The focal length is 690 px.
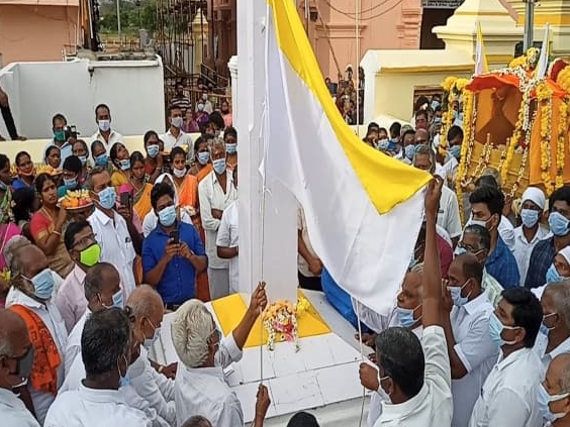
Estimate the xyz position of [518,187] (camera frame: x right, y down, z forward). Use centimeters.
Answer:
(230, -26, 672)

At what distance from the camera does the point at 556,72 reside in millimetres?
6703

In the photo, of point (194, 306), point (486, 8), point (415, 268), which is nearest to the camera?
point (194, 306)

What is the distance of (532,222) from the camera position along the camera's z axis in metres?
4.62

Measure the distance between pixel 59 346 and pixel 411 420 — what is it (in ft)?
6.16

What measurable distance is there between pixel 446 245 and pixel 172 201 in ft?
6.09

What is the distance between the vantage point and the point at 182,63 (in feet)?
101

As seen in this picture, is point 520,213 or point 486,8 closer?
point 520,213

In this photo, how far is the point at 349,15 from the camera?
51.0 ft

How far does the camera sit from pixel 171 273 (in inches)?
184

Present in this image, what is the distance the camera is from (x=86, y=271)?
3.95 m

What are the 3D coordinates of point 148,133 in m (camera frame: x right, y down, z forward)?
(-1.38, -0.80, 6.98)

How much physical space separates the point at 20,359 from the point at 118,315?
0.38 metres

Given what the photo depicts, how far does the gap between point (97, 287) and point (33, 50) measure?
390 inches

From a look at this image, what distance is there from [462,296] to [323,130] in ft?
3.54

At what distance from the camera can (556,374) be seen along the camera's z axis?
2.51 metres

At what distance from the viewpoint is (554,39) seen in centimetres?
1041

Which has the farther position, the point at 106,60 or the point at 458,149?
the point at 106,60

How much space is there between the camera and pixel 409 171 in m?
2.84

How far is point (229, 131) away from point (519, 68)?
9.86 ft

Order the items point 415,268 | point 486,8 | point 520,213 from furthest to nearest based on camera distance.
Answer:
point 486,8
point 520,213
point 415,268

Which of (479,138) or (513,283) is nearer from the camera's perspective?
(513,283)

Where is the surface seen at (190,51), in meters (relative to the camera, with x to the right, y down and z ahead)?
(-3.94, -6.75, 28.92)
